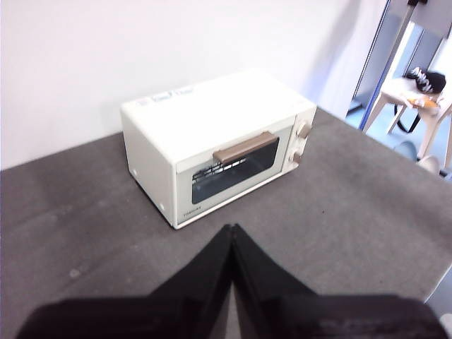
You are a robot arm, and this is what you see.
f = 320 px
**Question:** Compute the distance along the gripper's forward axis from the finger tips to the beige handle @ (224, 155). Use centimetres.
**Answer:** 42.5

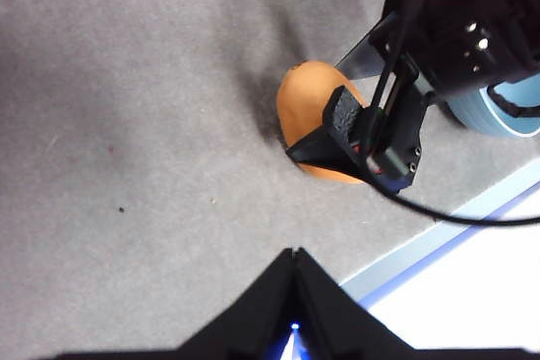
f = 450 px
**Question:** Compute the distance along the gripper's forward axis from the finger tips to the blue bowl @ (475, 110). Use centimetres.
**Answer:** 28.5

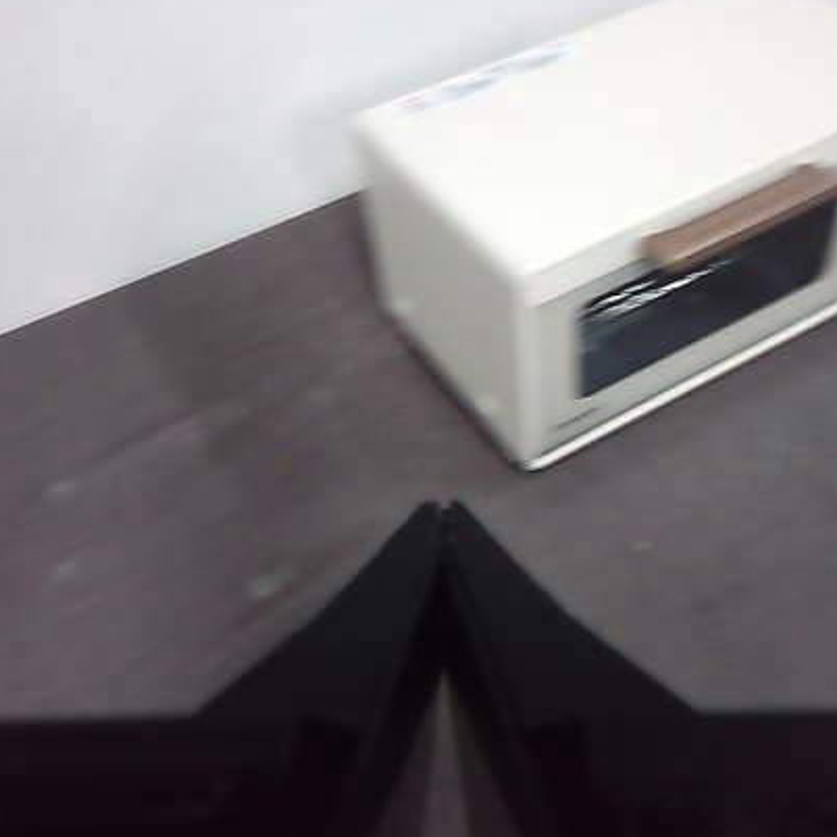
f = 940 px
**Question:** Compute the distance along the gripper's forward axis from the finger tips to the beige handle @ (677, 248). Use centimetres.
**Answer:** 40.9

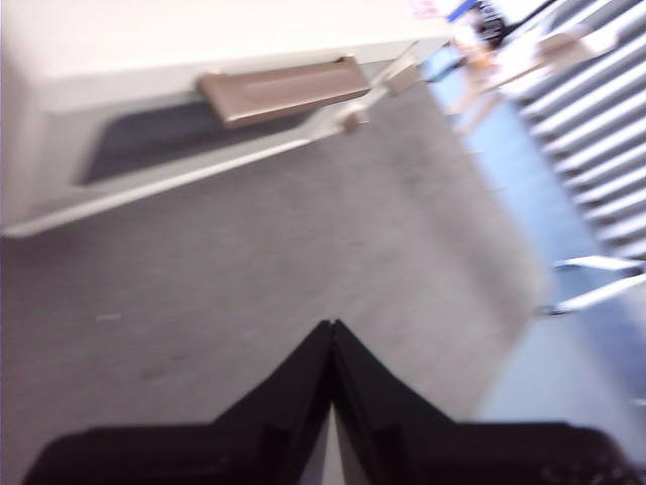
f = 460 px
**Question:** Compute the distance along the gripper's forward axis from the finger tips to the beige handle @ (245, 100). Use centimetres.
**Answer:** 15.3

